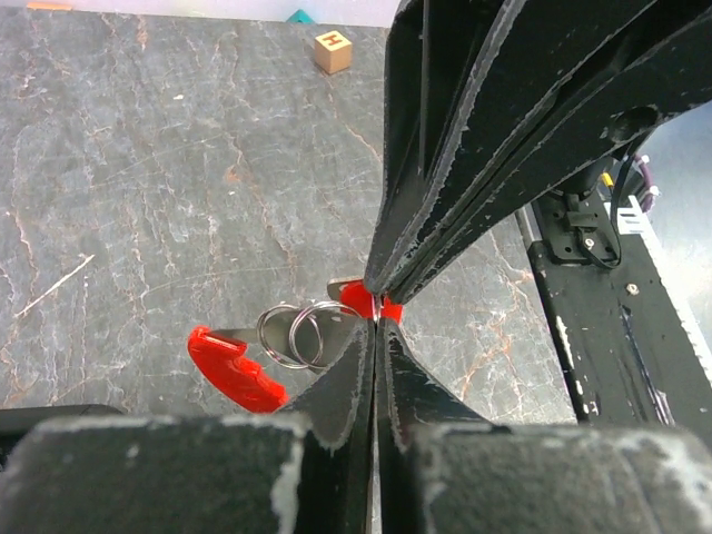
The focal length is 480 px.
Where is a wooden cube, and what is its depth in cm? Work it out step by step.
Position in the image: (334, 47)
Endpoints: (333, 31), (333, 72)
Apparent span = 72 - 31 = 41 px
Real span ≈ 4.5 cm
Depth = focal length · real span / apparent span = 480 · 4.5 / 41 = 52.7 cm
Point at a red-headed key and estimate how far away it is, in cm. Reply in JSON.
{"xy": [238, 369], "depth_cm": 18.6}
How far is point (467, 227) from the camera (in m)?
0.119
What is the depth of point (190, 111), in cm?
48.5
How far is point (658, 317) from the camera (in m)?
0.413
